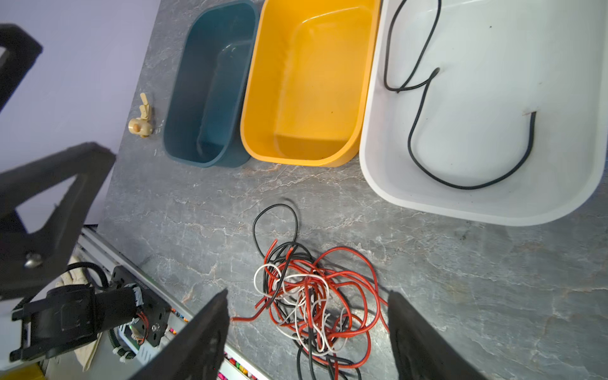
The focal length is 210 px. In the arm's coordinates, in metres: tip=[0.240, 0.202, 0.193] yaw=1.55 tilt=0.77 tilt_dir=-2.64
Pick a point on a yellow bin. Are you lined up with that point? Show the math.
Yellow bin: at (313, 50)
Spot straight below the gripper: (371, 253)
Offset right in the image ~ -0.069 m
Offset up in the image ~ 0.279 m
Image right, in the arm's axes = (cos(yaw), sin(yaw)) = (cos(1.55), sin(1.55)) = (0.021, 1.000)
Image up, in the arm's axes = (-sin(yaw), cos(yaw)) = (-1.000, 0.021)
Move = offset right * image right + offset up * image up = -0.069 * (0.021, 1.000) + 0.279 * (-1.000, 0.021) = (-0.280, -0.063) m
Goal = tip + move = (0.240, 0.202) + (-0.280, -0.063) = (-0.040, 0.139) m
Distance to move = sqrt((-0.280)**2 + (-0.063)**2) = 0.287 m
Lined up (within 0.02 m)? 0.287 >= 0.02, so no
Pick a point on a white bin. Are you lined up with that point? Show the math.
White bin: at (520, 56)
Spot straight below the gripper: (371, 253)
Offset right in the image ~ 0.160 m
Offset up in the image ~ 0.190 m
Image right, in the arm's axes = (cos(yaw), sin(yaw)) = (cos(1.55), sin(1.55)) = (0.021, 1.000)
Image up, in the arm's axes = (-sin(yaw), cos(yaw)) = (-1.000, 0.021)
Move = offset right * image right + offset up * image up = 0.160 * (0.021, 1.000) + 0.190 * (-1.000, 0.021) = (-0.187, 0.164) m
Goal = tip + move = (0.240, 0.202) + (-0.187, 0.164) = (0.053, 0.366) m
Distance to move = sqrt((-0.187)**2 + 0.164**2) = 0.249 m
Lined up (within 0.02 m)? 0.249 >= 0.02, so no
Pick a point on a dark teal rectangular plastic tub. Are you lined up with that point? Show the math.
Dark teal rectangular plastic tub: at (201, 135)
Spot straight below the gripper: (371, 253)
Offset right in the image ~ -0.305 m
Offset up in the image ~ 0.193 m
Image right, in the arm's axes = (cos(yaw), sin(yaw)) = (cos(1.55), sin(1.55)) = (0.021, 1.000)
Image up, in the arm's axes = (-sin(yaw), cos(yaw)) = (-1.000, 0.021)
Move = offset right * image right + offset up * image up = -0.305 * (0.021, 1.000) + 0.193 * (-1.000, 0.021) = (-0.199, -0.301) m
Goal = tip + move = (0.240, 0.202) + (-0.199, -0.301) = (0.041, -0.099) m
Distance to move = sqrt((-0.199)**2 + (-0.301)**2) = 0.361 m
Lined up (within 0.02 m)? 0.361 >= 0.02, so no
